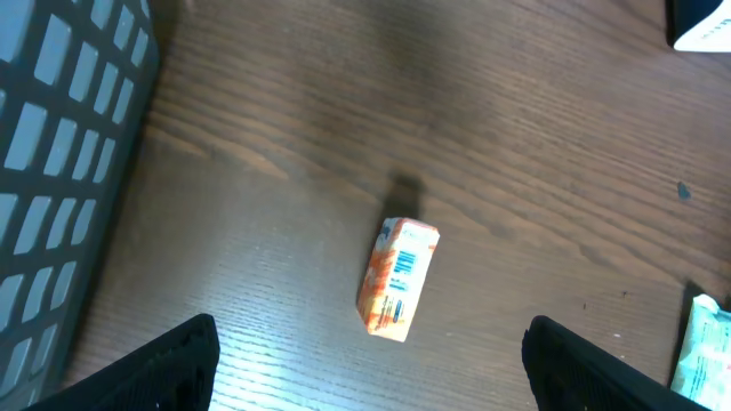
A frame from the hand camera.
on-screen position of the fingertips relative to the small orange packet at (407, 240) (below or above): below
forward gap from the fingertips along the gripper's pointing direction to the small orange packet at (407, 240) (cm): 12.8
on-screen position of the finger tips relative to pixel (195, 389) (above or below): above
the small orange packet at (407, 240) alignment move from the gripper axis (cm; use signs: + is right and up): (2.5, -4.9)
